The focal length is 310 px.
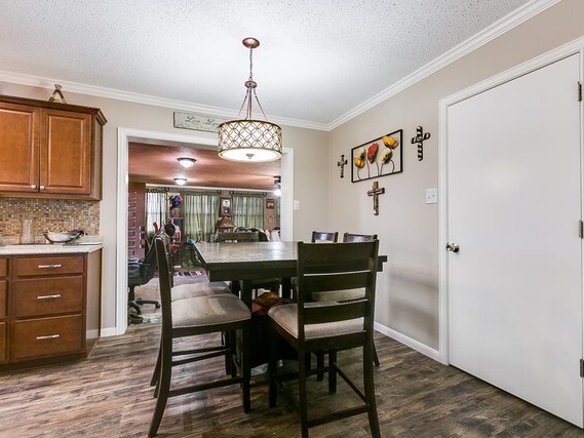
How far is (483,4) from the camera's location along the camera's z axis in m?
1.83

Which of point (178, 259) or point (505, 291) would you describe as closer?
point (505, 291)

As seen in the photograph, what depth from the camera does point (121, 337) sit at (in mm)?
2939

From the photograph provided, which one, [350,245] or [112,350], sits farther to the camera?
[112,350]

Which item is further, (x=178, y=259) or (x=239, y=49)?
(x=178, y=259)

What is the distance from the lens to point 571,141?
1623 millimetres

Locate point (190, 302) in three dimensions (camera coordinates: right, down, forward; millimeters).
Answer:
(-600, 492, 1852)

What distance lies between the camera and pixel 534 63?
180 centimetres

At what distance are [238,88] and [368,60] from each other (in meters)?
1.24

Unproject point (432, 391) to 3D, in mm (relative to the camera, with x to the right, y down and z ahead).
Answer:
(904, 1107, 1977)

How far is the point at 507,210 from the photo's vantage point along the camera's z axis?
1.92 m

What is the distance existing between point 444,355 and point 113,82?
144 inches

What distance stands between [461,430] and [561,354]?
693 millimetres

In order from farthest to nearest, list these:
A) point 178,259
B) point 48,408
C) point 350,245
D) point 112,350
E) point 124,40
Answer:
point 178,259, point 112,350, point 124,40, point 48,408, point 350,245

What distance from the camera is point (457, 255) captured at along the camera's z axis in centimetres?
227

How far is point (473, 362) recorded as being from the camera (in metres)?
2.15

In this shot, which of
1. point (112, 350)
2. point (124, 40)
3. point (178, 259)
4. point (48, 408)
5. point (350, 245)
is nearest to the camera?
point (350, 245)

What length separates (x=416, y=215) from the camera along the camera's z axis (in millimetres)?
2650

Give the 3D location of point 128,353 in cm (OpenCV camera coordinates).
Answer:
(-135, 111, 260)

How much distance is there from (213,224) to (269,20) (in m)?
8.08

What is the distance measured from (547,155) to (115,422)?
2.79 m

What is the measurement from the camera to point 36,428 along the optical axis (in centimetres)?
165

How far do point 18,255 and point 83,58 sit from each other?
5.12ft
